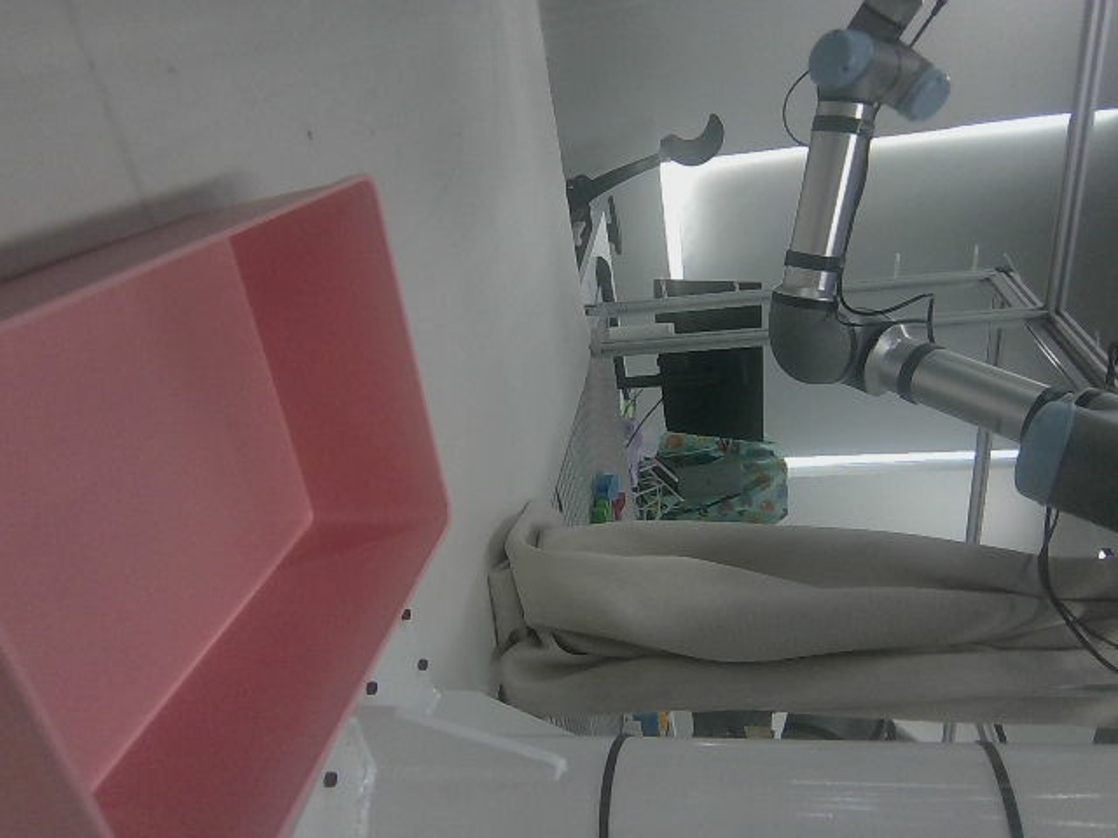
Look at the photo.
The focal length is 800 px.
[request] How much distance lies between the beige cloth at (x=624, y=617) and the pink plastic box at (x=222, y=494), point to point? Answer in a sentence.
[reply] The segment joining the beige cloth at (x=624, y=617) and the pink plastic box at (x=222, y=494) has a length of 0.546 m.
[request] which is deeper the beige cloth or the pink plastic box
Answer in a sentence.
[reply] When the beige cloth and the pink plastic box are compared by camera distance, the farther is the beige cloth.
